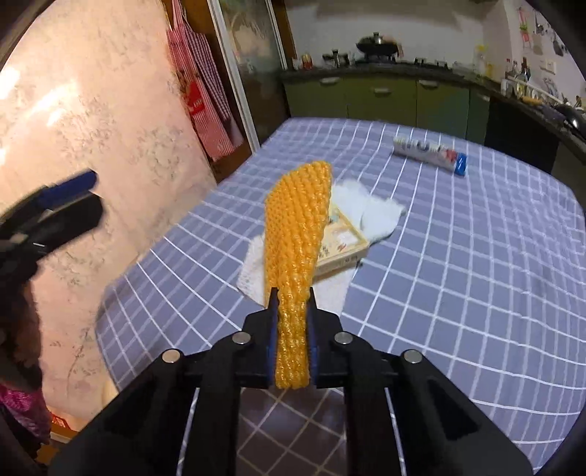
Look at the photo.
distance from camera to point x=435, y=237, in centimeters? Roughly 19.3 centimeters.
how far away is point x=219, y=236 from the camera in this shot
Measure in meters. Somewhere near 0.262 meters.
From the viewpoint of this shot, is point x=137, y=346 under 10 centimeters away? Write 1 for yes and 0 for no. 0
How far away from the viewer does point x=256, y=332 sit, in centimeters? 8.0 centimeters.
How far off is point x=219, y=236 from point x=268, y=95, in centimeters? That's roughly 118.1 centimeters.
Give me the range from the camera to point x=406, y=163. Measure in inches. Around 11.5 inches.
